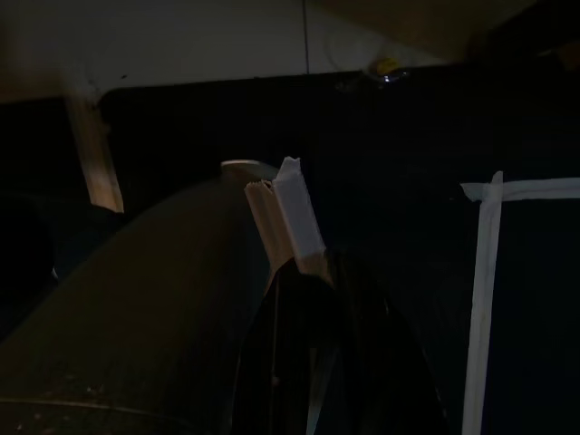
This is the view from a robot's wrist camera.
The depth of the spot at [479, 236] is 587 millimetres.
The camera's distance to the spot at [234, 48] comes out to 587 millimetres.
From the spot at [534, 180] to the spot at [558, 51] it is 188 millimetres.
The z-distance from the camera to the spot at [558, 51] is 528 millimetres.
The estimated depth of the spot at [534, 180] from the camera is 561 millimetres.
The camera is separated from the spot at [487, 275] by 599 millimetres.
